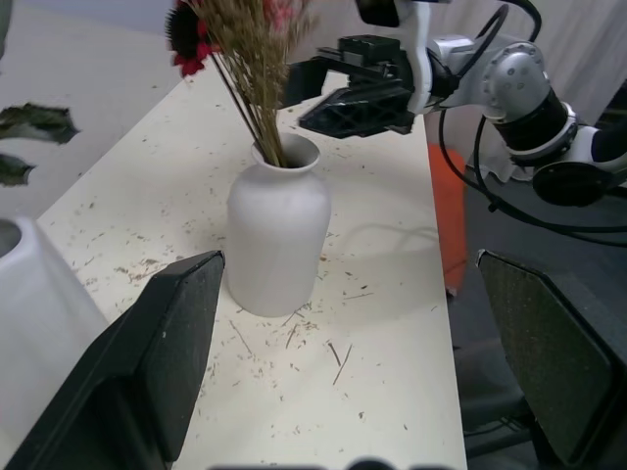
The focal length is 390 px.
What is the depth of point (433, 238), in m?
0.41
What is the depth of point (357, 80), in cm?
30.0
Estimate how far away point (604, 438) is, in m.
0.06
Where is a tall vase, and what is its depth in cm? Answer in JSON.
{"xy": [279, 206], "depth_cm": 24.3}
